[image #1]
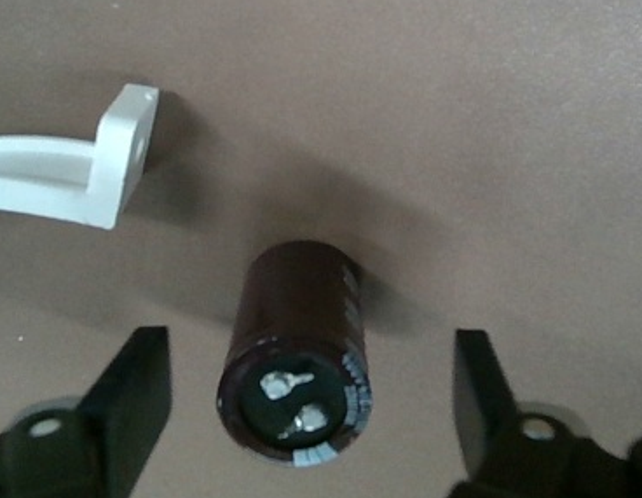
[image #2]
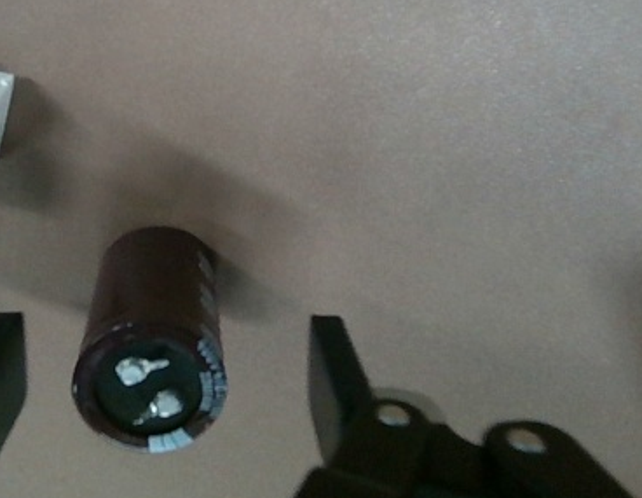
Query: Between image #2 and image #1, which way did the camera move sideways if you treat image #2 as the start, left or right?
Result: left
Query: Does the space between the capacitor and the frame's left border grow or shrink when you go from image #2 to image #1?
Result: grow
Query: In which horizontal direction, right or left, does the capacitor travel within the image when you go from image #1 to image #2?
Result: left
